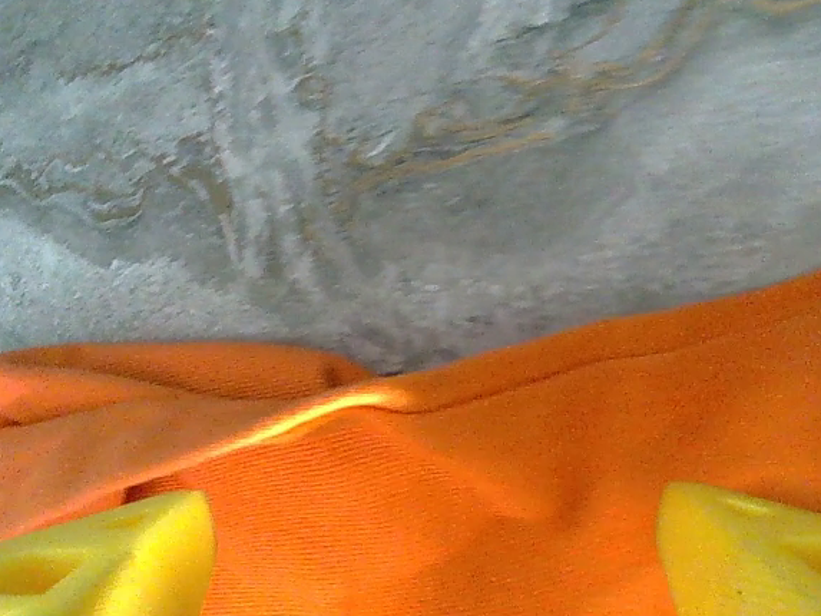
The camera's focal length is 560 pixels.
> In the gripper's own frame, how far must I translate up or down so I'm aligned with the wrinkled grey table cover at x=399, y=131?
Up 49 mm
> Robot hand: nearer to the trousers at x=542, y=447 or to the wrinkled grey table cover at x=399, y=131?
The trousers
